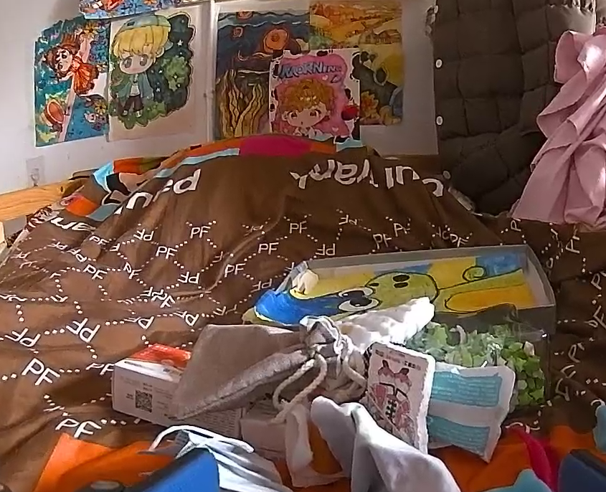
[request] Quick one: depth of the brown padded jacket? Roughly is fine. Reply in plain English.
[reply] The depth at the brown padded jacket is 1012 mm.
[request] Give the pixel coordinates of a grey cloth.
[reply] x=404, y=487
[request] Roughly how far is the surface at x=146, y=119 from the surface at x=432, y=177 in the actual scene? Roughly is fine. Reply in plain English.
[reply] The distance from the surface at x=146, y=119 to the surface at x=432, y=177 is 880 mm.
[request] Of the surface at x=119, y=93 and the grey drawstring pouch, which lies nearer to the camera? Reply in plain English.
[reply] For the surface at x=119, y=93 versus the grey drawstring pouch, closer to the camera is the grey drawstring pouch.
